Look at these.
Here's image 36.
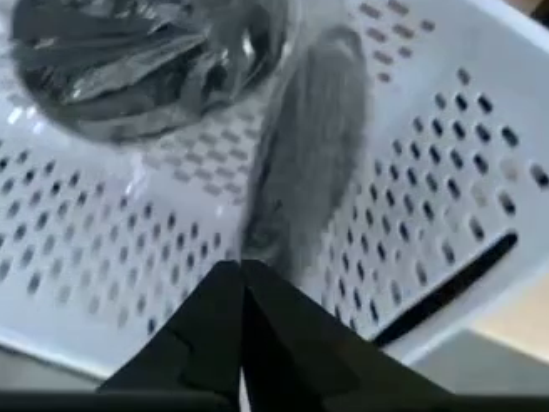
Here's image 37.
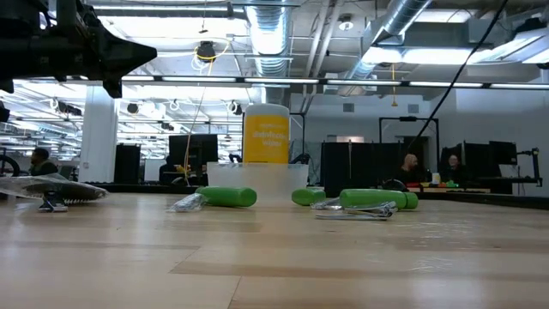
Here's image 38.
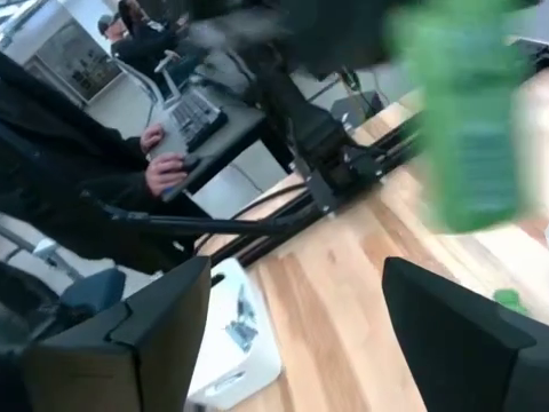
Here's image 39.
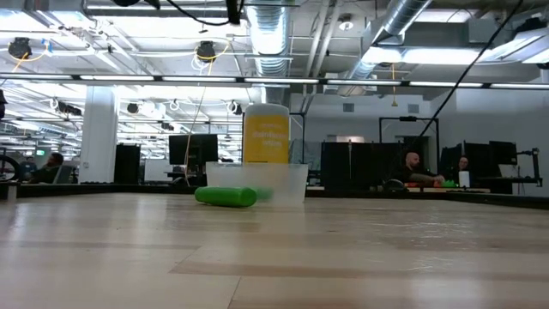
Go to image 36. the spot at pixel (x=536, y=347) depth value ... 320mm
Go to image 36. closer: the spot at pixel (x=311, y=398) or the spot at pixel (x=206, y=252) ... The spot at pixel (x=311, y=398)
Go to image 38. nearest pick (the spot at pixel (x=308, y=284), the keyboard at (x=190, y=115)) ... The spot at pixel (x=308, y=284)
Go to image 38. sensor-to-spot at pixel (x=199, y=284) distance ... 91mm
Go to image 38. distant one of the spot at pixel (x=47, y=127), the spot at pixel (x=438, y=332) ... The spot at pixel (x=47, y=127)
